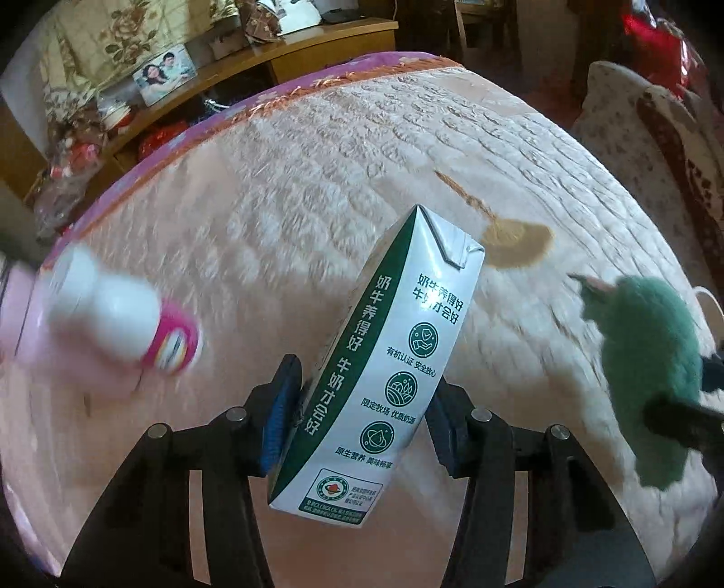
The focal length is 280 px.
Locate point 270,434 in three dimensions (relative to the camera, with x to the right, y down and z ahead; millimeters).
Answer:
(-26, 41, 72)

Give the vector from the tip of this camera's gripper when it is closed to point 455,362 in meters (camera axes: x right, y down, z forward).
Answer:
(0.052, 0.000, 0.008)

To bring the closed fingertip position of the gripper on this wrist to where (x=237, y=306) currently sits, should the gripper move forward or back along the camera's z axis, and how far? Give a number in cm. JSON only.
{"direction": "forward", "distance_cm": 4.2}

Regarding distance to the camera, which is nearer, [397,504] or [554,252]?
[397,504]

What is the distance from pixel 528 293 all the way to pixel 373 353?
119mm

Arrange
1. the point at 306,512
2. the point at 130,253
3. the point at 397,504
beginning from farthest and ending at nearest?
the point at 130,253 > the point at 397,504 > the point at 306,512

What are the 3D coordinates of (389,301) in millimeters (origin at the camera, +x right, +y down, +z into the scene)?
(10, 2, 87)

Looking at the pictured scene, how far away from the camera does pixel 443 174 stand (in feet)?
0.646

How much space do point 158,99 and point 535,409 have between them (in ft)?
4.580

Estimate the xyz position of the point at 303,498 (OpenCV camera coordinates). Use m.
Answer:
(-0.018, 0.065, 0.071)

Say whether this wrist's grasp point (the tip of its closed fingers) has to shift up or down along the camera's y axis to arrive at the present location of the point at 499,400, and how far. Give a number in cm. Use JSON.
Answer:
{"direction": "down", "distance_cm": 2.0}

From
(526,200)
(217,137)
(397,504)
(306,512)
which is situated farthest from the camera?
(217,137)

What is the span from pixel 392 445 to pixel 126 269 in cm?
29.2

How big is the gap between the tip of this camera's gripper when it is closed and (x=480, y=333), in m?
0.070

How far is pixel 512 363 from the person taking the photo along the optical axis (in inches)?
5.21

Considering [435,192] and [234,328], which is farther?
[435,192]

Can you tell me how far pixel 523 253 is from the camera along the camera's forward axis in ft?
0.521

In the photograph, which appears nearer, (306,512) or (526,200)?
(306,512)

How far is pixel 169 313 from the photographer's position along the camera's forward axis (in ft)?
0.432

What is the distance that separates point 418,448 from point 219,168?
0.304 m

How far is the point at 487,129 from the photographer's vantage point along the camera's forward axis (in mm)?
220

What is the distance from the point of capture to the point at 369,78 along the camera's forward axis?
0.985 ft

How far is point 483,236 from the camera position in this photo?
16.8 centimetres

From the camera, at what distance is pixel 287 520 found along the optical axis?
0.111m

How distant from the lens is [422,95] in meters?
0.261

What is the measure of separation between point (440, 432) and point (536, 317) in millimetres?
105
